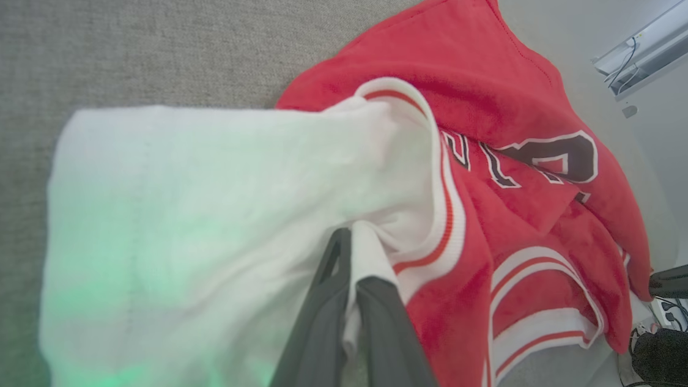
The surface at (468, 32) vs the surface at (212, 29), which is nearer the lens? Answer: the surface at (212, 29)
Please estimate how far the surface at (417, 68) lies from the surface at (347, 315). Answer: roughly 11.0 cm
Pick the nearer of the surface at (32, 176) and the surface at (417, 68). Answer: the surface at (32, 176)
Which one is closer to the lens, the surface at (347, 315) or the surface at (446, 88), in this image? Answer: the surface at (347, 315)
